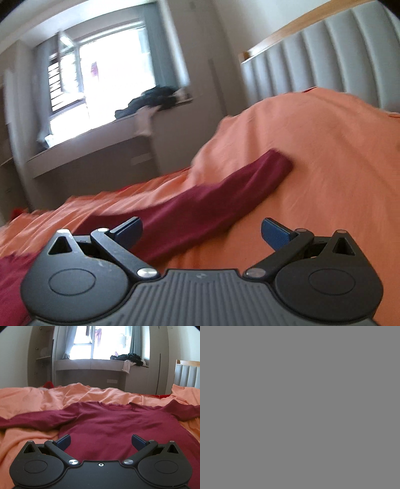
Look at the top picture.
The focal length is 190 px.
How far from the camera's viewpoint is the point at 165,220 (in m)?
0.23

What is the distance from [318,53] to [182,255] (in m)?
0.90

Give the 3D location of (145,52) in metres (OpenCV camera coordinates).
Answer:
(-0.825, -1.764, 2.167)

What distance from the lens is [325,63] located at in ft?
1.82

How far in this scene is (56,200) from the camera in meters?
1.65

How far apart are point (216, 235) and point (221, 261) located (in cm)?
3.5

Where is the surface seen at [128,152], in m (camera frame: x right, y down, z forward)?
(-0.858, -0.260, 2.039)

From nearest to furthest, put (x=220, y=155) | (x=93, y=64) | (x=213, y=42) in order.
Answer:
1. (x=220, y=155)
2. (x=213, y=42)
3. (x=93, y=64)

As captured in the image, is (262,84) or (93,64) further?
(93,64)

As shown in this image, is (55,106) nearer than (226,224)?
No

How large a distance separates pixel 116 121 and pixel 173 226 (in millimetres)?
1558

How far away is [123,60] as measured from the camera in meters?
2.13

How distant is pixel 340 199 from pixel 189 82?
1.70m

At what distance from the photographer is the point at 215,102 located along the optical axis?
1.68 m

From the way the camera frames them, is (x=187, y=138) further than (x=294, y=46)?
Yes

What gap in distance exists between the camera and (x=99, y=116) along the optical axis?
217.0 cm

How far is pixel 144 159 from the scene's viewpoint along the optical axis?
6.898 ft

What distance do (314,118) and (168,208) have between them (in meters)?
0.28

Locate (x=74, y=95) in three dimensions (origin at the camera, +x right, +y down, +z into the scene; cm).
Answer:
(-147.4, -92.0, 163.3)

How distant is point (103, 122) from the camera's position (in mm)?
2123

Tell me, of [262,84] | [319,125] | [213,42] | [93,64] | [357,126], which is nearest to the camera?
[357,126]

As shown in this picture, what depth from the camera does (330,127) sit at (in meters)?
0.23

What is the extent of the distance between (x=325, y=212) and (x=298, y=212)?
3.1 centimetres
